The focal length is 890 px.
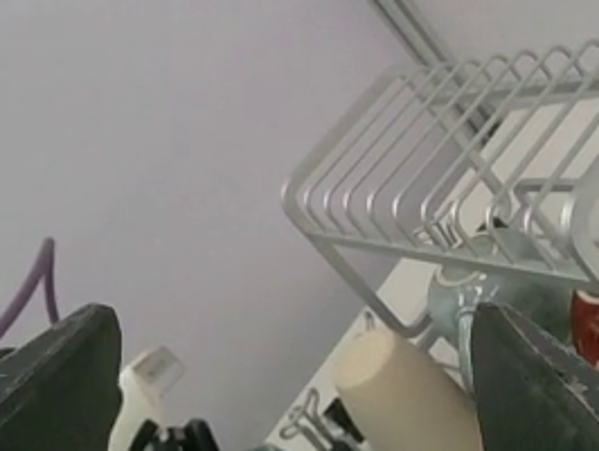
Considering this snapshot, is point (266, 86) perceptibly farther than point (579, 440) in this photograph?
Yes

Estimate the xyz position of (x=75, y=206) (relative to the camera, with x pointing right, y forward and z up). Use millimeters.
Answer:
(-216, 858, 19)

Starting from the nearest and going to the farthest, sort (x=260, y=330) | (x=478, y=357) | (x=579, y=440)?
(x=579, y=440) → (x=478, y=357) → (x=260, y=330)

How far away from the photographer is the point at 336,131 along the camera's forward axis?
661 millimetres

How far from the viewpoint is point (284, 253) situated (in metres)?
0.97

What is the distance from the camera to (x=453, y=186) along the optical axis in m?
1.03

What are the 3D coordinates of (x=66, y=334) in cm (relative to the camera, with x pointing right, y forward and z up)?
(-3.3, 12.5, -1.5)

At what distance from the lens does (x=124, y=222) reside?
883mm

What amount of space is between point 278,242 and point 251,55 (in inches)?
8.03

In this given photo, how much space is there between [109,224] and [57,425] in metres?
0.78

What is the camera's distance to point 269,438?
2.933 feet

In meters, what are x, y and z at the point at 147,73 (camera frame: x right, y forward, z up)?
(-0.153, 0.892, 0.154)

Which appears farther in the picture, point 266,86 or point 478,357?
point 266,86

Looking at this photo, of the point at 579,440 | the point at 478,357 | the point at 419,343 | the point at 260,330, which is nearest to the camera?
the point at 579,440

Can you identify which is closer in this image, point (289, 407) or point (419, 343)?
point (419, 343)

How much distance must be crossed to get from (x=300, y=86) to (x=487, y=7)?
221mm

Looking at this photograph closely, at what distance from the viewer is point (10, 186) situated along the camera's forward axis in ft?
2.72

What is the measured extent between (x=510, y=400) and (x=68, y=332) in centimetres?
6.3

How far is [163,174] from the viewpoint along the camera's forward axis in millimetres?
901

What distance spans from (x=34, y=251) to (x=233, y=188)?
215 millimetres

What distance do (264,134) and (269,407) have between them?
0.29 m

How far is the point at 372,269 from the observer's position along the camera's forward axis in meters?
1.00

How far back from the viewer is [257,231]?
953mm
